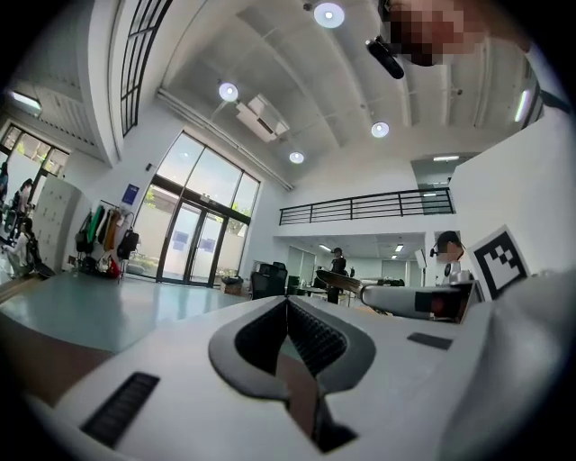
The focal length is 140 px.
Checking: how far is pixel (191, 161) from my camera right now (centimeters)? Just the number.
343.8
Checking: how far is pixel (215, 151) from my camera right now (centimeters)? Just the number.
406.0
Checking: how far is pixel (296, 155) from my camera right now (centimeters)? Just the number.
446.9
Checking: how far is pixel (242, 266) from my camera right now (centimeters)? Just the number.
460.6
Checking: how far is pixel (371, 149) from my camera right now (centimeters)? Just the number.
419.8
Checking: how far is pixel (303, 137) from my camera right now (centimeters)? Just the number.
474.9
